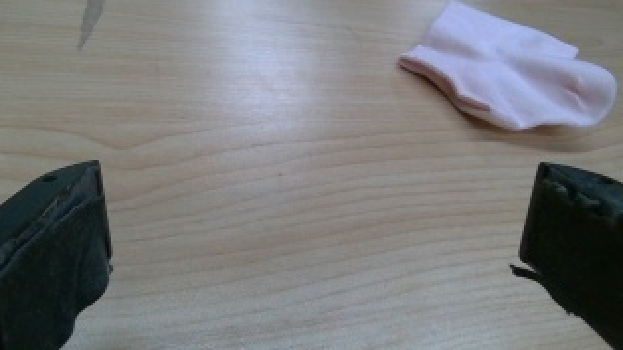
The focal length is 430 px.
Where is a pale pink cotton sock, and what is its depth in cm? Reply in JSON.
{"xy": [503, 68], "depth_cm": 21.8}
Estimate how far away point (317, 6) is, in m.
0.27
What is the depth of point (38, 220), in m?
0.07
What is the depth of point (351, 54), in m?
0.23
